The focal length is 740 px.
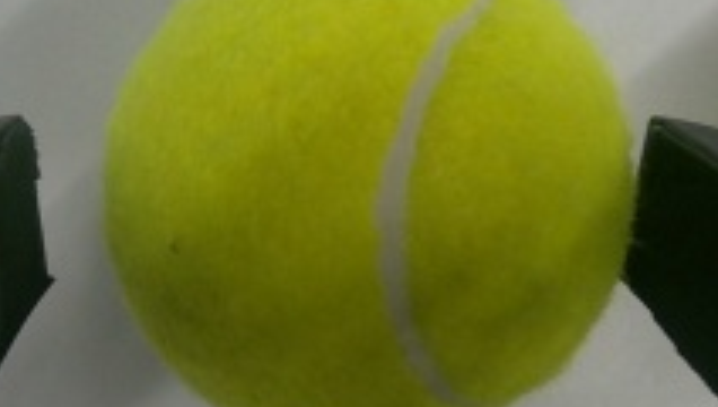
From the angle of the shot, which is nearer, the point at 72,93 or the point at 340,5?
the point at 340,5

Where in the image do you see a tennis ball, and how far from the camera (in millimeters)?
(364,191), 72 millimeters

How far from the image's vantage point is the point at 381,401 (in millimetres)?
81

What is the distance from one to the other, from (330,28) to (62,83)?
6.3 centimetres

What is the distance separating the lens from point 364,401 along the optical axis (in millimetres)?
81

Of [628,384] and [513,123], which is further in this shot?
[628,384]

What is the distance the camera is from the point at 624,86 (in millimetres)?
139

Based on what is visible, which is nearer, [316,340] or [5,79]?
[316,340]

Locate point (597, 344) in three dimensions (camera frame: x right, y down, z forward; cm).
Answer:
(4.9, 2.9, 15.5)

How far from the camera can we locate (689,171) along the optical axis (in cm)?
9.2

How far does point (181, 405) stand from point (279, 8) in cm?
9.0

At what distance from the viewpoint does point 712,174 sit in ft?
0.288

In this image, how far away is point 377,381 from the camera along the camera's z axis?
0.079 meters

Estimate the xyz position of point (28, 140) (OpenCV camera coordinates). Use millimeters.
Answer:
(-42, -8, 90)

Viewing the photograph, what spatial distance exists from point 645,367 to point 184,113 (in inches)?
4.83

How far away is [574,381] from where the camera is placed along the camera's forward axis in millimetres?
156

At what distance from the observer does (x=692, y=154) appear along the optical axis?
0.300 feet
